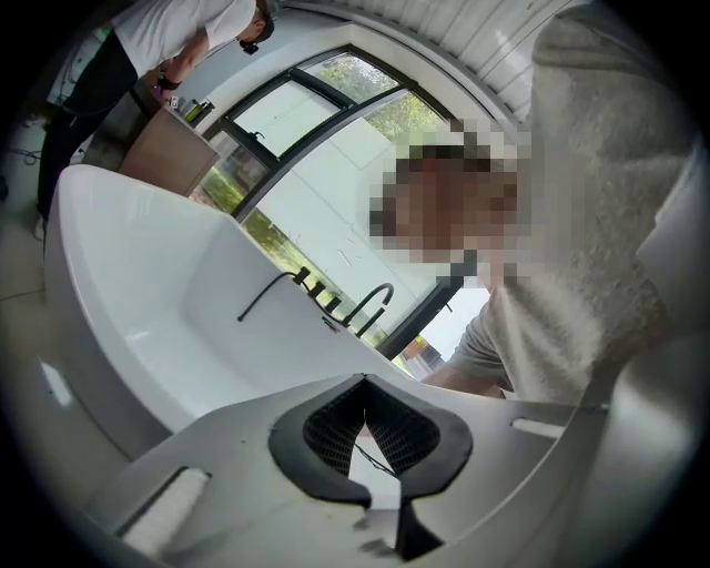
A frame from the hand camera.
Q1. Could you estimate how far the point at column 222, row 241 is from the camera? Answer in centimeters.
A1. 56.3 centimeters

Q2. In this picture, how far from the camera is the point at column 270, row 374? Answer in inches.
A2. 24.7 inches

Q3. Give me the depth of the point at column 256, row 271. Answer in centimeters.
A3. 61.5 centimeters

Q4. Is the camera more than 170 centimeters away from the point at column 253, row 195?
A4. no

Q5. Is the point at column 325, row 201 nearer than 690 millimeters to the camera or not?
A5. no

